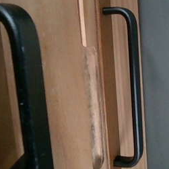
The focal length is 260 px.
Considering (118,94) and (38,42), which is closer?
(38,42)

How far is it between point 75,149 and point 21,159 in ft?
0.319

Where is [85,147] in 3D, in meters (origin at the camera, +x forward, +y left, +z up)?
(0.246, -0.002, -0.057)

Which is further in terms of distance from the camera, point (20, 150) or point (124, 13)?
point (124, 13)

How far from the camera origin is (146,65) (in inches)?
15.17

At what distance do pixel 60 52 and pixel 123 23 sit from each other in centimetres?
12.5

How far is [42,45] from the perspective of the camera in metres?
0.190

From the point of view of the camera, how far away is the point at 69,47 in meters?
0.219

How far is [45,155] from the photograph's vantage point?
5.32 inches

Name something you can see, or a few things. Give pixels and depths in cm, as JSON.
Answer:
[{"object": "matching handle", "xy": [133, 89], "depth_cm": 25.9}]

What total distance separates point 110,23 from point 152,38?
12.1 centimetres

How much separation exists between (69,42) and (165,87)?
0.211 metres

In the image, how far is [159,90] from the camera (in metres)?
0.384

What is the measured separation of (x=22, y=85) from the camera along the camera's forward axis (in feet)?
0.411

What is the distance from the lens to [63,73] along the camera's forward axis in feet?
0.700

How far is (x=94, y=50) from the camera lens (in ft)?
0.822

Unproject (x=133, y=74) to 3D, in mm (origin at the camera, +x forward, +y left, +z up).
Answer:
(256, -48, 10)
